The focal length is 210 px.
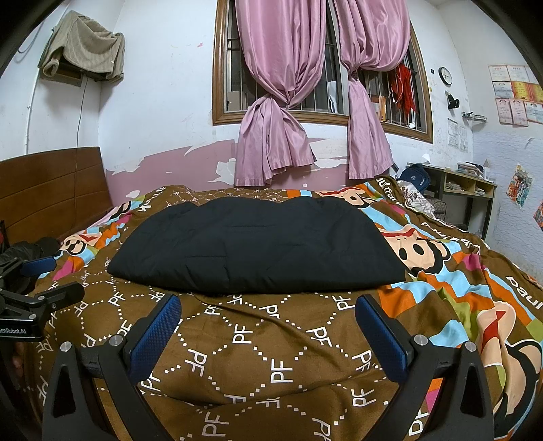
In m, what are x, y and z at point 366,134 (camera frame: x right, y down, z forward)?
(0.652, -0.670, 1.157)

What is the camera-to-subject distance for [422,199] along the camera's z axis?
99.0 centimetres

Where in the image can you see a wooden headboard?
(51,193)

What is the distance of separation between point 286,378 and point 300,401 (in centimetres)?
4.1

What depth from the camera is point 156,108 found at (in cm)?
105.5

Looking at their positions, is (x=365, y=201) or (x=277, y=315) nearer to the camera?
(x=277, y=315)

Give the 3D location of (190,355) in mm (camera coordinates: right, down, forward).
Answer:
(-98, 152, 219)

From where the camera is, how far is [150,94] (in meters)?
1.01

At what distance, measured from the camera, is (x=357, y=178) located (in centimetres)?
126.6

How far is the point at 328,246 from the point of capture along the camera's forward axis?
311 millimetres

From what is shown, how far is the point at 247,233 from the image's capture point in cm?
33.0

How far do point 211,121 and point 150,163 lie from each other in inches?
19.68

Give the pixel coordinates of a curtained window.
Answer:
(316, 85)

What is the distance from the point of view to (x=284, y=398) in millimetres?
175

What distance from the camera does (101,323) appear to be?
0.678 ft

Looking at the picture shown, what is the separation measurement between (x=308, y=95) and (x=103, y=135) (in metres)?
1.50

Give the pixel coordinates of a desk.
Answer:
[468,190]

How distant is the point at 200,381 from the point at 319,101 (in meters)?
1.56

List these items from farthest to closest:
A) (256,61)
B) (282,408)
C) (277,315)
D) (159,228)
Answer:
(256,61)
(159,228)
(277,315)
(282,408)

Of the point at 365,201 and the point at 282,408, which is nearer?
the point at 282,408
